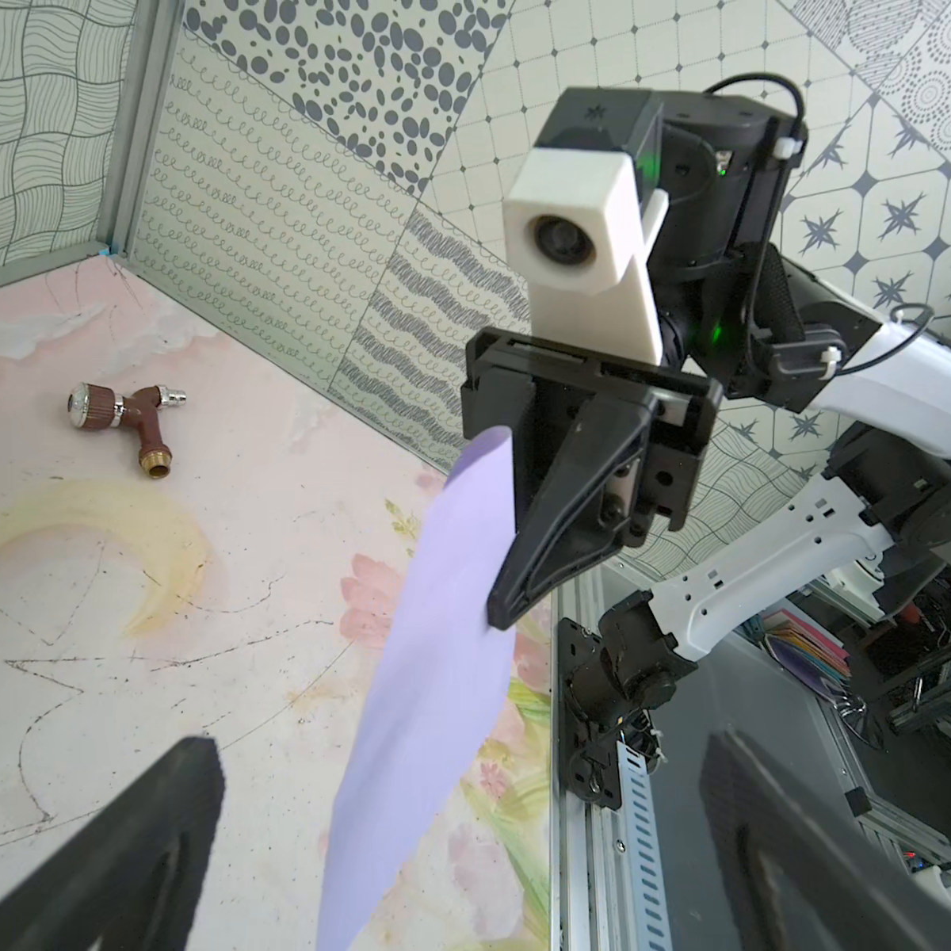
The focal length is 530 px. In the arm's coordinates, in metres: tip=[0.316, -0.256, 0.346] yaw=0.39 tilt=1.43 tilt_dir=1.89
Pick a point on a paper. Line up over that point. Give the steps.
Paper: at (434, 659)
Going straight down, the gripper lands at: (361, 868)
Offset right in the picture ≈ 0.007 m
Offset up in the picture ≈ 0.041 m
Picture right, in the arm's axes = (cos(yaw), sin(yaw)) = (cos(0.39), sin(0.39)) = (0.925, 0.380)
Picture up, in the arm's axes = (-sin(yaw), cos(yaw)) = (-0.380, 0.925)
Move = offset right × picture right + offset up × picture up = 0.007 × (0.925, 0.380) + 0.041 × (-0.380, 0.925) = (-0.009, 0.041) m
Target = tip + move = (0.316, -0.256) + (-0.009, 0.041) = (0.307, -0.215) m
Length of the move = √((-0.009)² + 0.041²) = 0.042 m
Lined up before moving (within 0.02 m)? 0.042 ≥ 0.02, so no
